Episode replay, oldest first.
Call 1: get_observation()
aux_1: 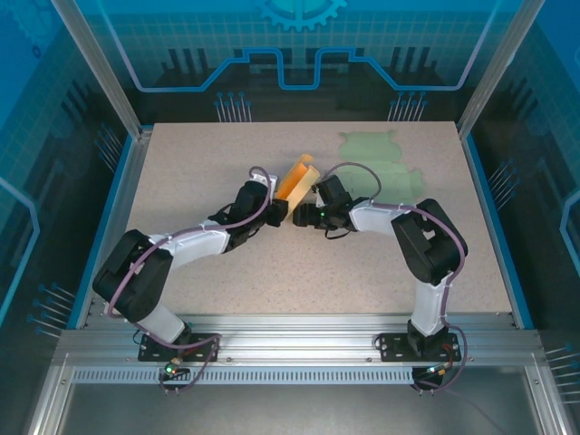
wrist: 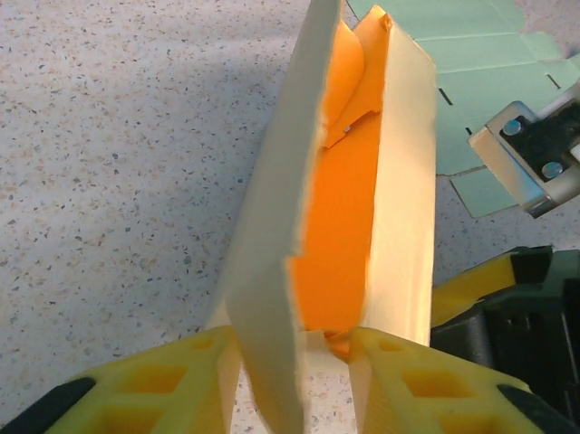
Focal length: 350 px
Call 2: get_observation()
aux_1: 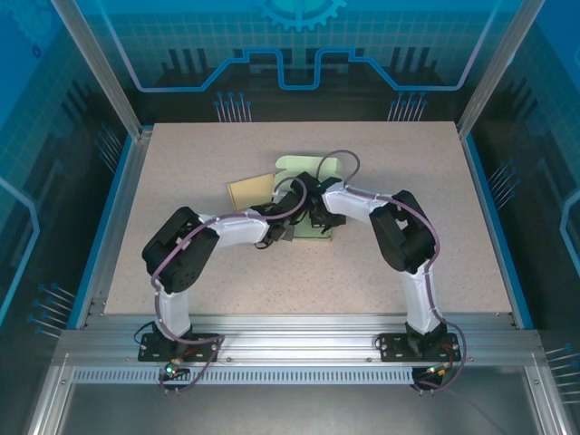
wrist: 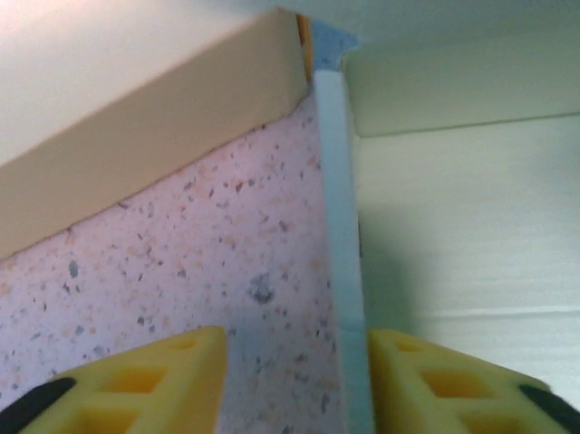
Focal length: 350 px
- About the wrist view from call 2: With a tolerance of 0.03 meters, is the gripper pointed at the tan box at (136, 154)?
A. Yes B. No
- B.
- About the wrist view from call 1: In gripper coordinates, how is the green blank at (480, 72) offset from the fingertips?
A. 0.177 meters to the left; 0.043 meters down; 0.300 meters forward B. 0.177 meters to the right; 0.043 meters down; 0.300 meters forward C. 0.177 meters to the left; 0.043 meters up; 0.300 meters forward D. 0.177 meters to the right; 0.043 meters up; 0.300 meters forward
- D.
